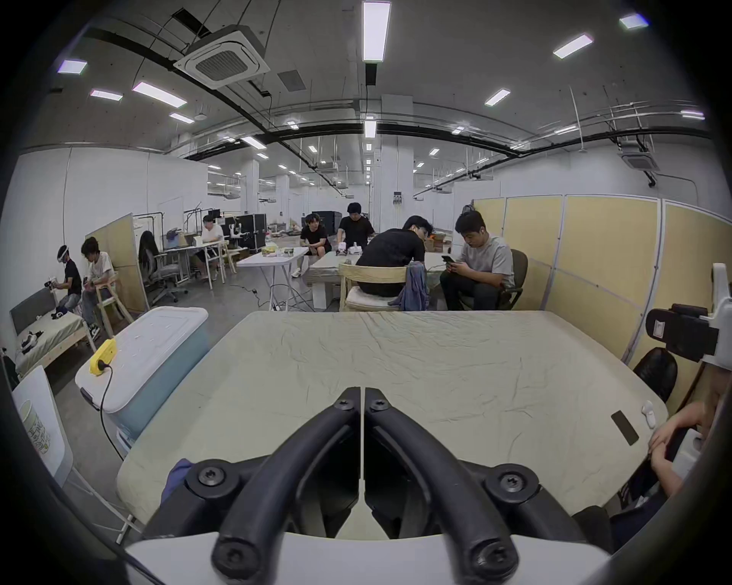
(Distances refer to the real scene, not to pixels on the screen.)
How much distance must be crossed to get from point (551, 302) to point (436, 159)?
7.696m

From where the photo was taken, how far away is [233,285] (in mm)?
3235

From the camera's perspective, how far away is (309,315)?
112.4 cm

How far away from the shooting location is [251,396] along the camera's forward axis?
22.39 inches

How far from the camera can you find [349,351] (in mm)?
832

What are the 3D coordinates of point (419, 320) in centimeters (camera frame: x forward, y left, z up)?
(109.1, -27.2, -13.8)

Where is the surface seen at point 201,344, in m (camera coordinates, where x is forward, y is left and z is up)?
(0.705, 0.674, -0.210)

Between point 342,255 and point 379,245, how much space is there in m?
1.524

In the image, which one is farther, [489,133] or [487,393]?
[489,133]

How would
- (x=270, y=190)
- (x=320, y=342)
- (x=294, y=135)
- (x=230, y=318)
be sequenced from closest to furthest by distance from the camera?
(x=320, y=342) → (x=230, y=318) → (x=294, y=135) → (x=270, y=190)

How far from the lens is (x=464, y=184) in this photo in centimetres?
328.0

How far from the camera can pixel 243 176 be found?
20.618 ft

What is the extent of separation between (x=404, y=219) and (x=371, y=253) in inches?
215.01

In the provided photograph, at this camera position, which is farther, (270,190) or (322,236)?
(270,190)

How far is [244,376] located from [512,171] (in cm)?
975.2

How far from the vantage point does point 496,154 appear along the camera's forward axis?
19.885ft

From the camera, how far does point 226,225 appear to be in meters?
5.305

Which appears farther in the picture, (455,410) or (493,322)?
(493,322)

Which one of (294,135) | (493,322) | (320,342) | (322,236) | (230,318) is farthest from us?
(294,135)

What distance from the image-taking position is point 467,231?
1.405 m

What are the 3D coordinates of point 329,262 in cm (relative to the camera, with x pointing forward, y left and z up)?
(234.9, 40.3, 33.8)

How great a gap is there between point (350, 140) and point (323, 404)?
26.389ft

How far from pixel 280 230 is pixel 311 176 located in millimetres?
2339
